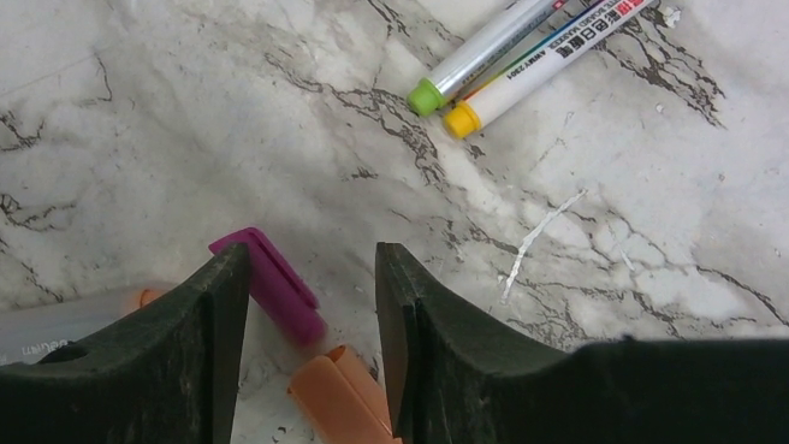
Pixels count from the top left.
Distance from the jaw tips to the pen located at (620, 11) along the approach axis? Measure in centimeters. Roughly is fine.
About 6 centimeters along the axis.

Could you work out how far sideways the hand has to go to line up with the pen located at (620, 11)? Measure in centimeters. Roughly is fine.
That's 9 centimeters right.

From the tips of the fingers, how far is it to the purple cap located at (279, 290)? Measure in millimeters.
About 20 millimeters straight-line.

